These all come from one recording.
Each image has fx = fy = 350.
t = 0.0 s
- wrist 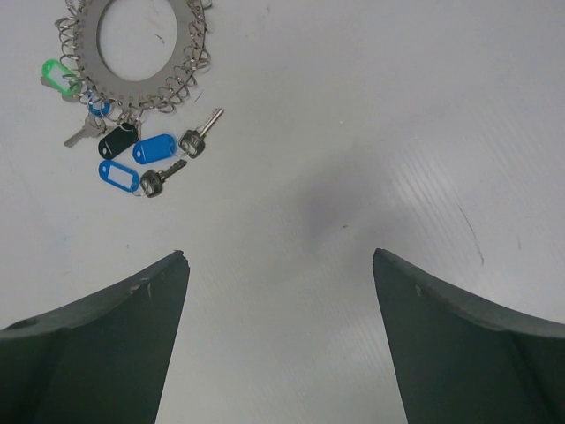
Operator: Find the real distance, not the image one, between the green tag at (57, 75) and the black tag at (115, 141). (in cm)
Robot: About 9.7 cm, straight-line.
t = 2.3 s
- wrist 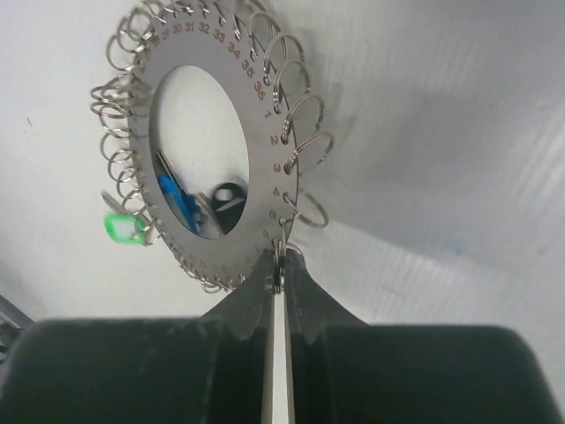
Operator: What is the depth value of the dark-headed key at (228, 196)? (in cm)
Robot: 18.5 cm or so.
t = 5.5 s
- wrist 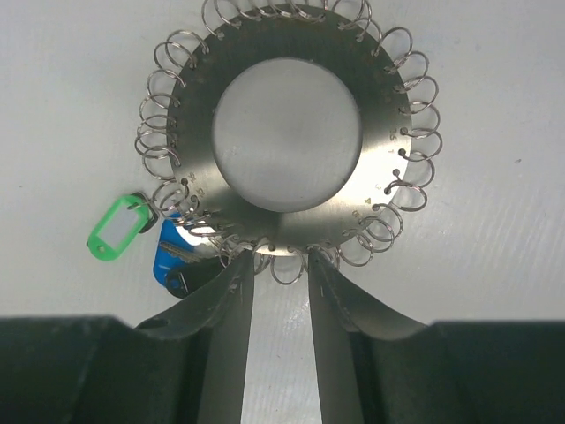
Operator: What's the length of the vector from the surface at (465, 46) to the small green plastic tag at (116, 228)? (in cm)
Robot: roughly 23.0 cm
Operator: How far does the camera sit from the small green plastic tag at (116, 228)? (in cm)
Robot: 21.6 cm, roughly.
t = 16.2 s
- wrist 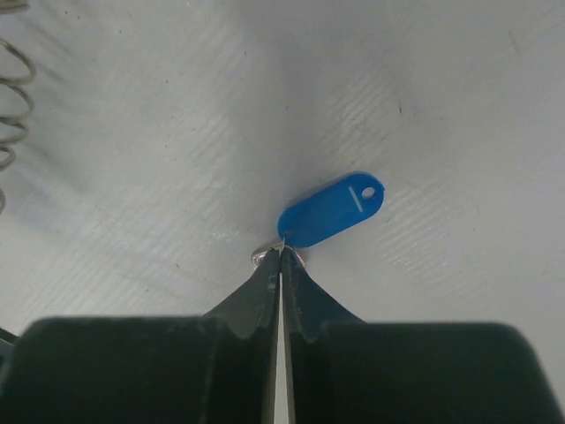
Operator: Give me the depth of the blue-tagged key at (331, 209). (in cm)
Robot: Roughly 14.9 cm.
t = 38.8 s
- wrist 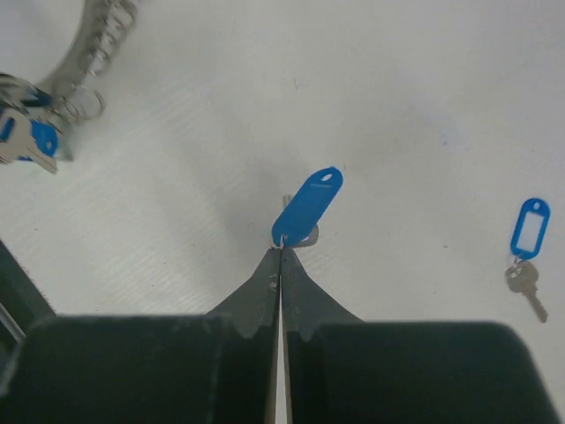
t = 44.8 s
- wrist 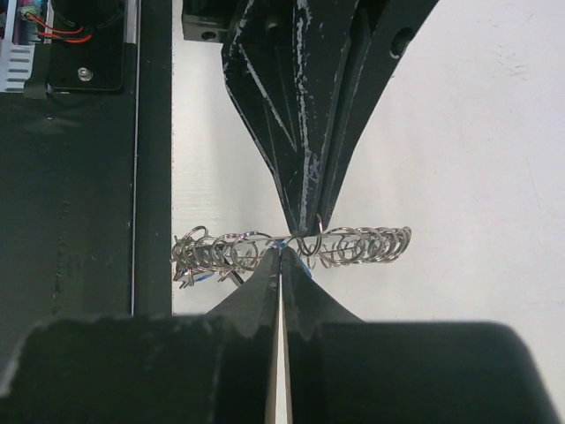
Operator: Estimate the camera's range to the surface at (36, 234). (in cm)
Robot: Around 30.8 cm.
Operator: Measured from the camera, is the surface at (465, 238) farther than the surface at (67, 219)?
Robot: Yep
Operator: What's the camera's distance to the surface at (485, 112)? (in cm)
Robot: 45.0 cm or so.
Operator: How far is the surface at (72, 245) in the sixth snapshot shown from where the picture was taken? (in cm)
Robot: Its depth is about 31.3 cm.
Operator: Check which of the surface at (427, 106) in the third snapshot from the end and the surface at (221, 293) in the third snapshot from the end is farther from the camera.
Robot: The surface at (221, 293) in the third snapshot from the end, I'd say.
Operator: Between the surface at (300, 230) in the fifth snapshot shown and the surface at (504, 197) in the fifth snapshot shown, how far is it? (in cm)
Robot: I get 19.7 cm.
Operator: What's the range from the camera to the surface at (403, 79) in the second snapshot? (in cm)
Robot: That's 13.2 cm.
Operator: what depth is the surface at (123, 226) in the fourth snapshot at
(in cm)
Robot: Maybe 15.6 cm.
